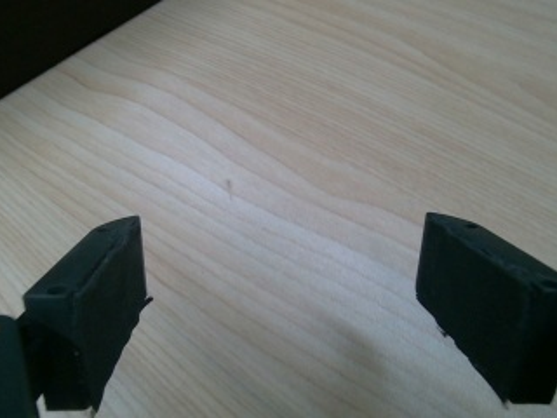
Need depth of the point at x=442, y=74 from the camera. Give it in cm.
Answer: 19.9
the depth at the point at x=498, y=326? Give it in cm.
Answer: 7.3
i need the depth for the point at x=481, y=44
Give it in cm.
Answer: 21.4
